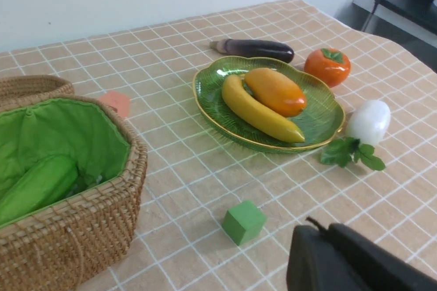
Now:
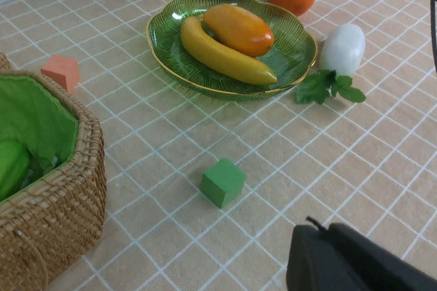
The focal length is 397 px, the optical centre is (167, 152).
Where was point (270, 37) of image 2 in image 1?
[303, 102]
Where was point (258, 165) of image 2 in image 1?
[277, 212]
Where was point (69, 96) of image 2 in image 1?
[125, 124]
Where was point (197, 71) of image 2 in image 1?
[232, 122]
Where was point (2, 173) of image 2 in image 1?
[55, 182]
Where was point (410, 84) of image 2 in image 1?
[429, 162]
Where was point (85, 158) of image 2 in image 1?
[131, 177]
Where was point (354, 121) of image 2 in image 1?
[372, 186]
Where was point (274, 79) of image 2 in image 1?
[302, 139]
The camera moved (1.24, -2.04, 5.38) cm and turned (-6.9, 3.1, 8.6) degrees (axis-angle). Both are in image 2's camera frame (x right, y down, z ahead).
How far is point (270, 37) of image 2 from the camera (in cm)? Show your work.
In image 1: (303, 102)
Lens distortion: small
Corrected for the turn = (303, 102) rotated by (6.9, -3.1, -8.6) degrees = (270, 35)
Parallax in y = 35 - 37 = -2 px, too small to triangulate
Depth: about 60.0 cm
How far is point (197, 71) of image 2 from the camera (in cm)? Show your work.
In image 1: (232, 122)
Lens distortion: small
Corrected for the turn = (232, 122) rotated by (6.9, -3.1, -8.6) degrees = (202, 66)
Parallax in x = 202 - 197 = 5 px, too small to triangulate
Depth: about 60.8 cm
